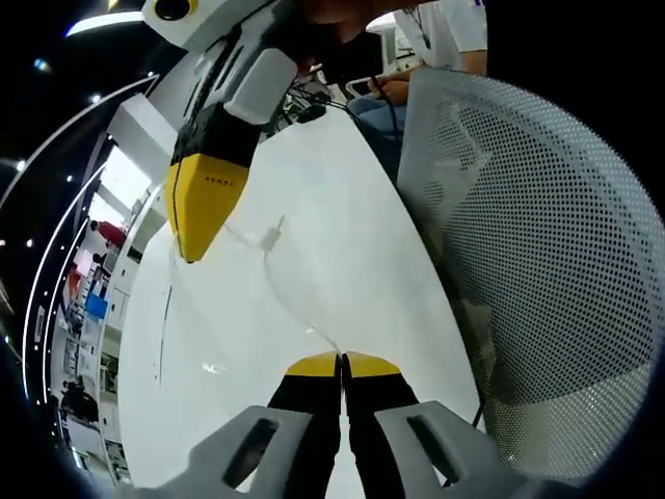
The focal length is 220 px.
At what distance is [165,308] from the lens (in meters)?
0.44

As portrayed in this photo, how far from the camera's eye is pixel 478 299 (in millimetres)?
188

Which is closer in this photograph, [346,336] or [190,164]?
[190,164]

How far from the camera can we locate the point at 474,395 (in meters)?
0.13

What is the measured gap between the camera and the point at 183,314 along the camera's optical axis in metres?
0.38

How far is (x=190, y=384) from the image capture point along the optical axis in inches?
10.80

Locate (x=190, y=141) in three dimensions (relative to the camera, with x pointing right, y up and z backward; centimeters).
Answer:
(-6.5, 4.7, -7.2)

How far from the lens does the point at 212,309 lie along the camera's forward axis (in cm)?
34.1

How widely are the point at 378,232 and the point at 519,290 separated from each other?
178mm

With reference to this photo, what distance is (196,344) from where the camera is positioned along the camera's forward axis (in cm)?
31.5

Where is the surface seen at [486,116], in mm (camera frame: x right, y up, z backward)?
(123, 110, -125)

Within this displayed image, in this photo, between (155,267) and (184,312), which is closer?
(184,312)

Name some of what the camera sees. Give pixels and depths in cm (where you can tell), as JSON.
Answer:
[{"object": "clear plastic zip bag", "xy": [272, 272]}, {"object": "grey mesh-backed office chair", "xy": [530, 239]}, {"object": "white bench", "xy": [343, 229], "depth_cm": 29.9}]

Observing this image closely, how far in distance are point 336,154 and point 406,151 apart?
0.20 metres

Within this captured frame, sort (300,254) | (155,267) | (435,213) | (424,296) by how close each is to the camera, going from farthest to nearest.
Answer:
(155,267) > (300,254) > (435,213) > (424,296)

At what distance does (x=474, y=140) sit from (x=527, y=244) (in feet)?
0.33

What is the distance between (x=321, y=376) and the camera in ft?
0.27

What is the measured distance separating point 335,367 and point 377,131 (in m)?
0.73
